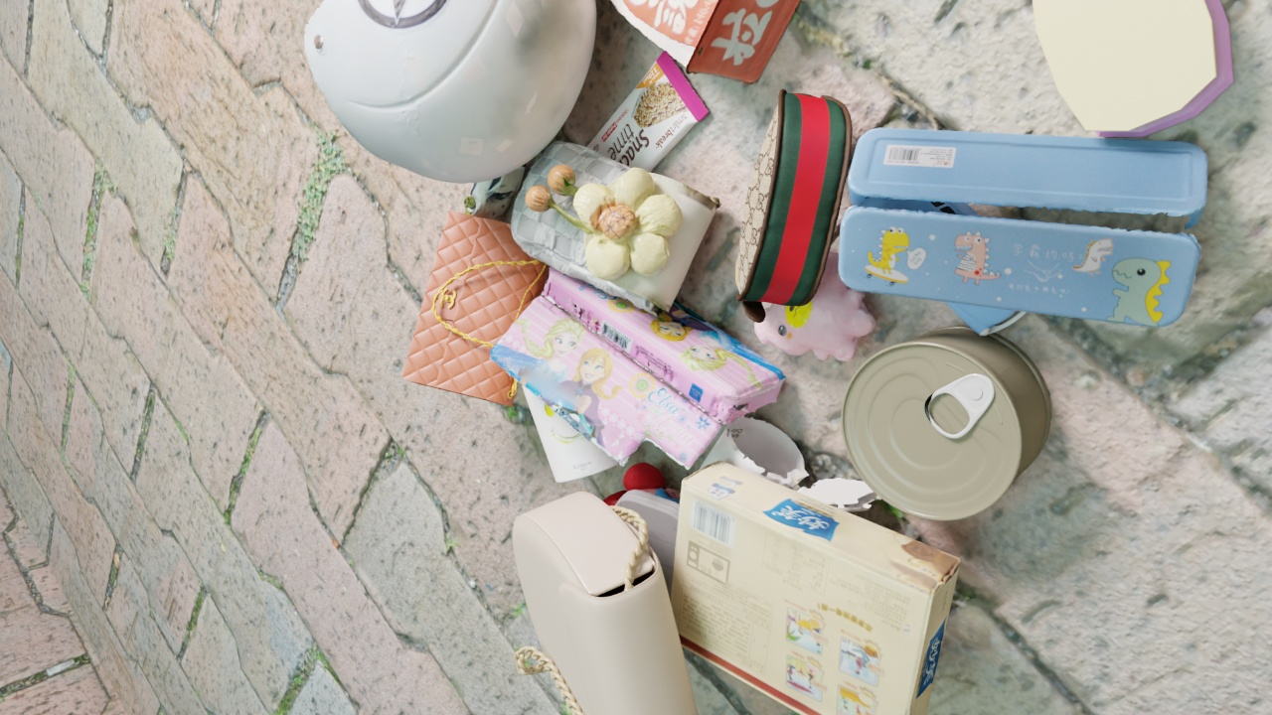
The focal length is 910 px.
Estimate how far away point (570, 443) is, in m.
0.851
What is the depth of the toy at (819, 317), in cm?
71.3
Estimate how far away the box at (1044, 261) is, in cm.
57.0
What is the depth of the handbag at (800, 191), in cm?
68.0
